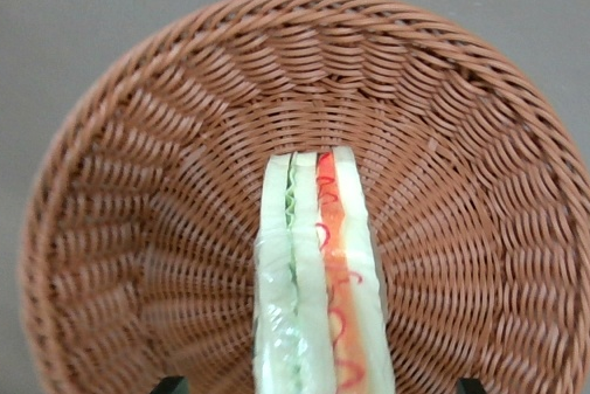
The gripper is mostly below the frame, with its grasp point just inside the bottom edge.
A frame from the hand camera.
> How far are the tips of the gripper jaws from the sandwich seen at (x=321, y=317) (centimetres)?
2.5 cm
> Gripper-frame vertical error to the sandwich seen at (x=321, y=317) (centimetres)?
up: 2.1 cm
